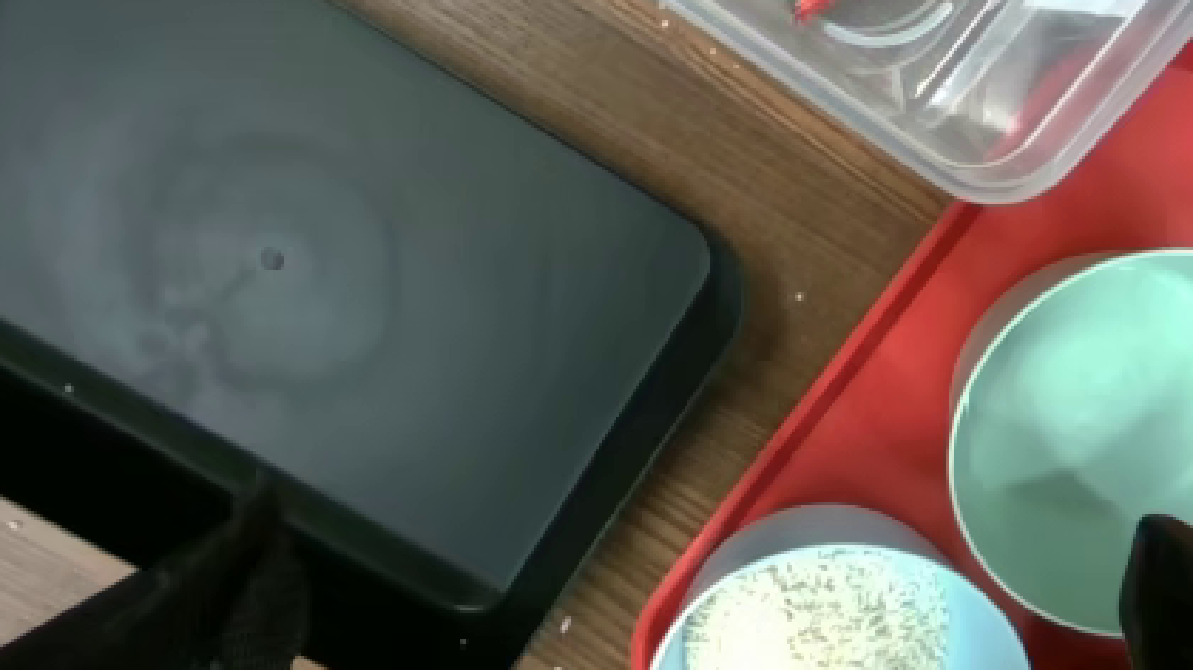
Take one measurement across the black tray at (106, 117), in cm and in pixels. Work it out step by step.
Physical size ~ 18.1 cm
Edge pixels: (26, 507), (331, 5)
Apparent size = sqrt((331 - 26)**2 + (507 - 5)**2) = 587 px
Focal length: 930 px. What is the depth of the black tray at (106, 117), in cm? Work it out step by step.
Depth = focal length * physical size / apparent size = 930 * 18.1 / 587 = 28.7 cm
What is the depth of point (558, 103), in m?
0.291
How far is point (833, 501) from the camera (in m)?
0.317
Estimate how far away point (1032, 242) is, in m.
0.298
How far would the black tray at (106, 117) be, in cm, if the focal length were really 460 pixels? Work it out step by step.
Depth = focal length * physical size / apparent size = 460 * 18.1 / 587 = 14.2 cm
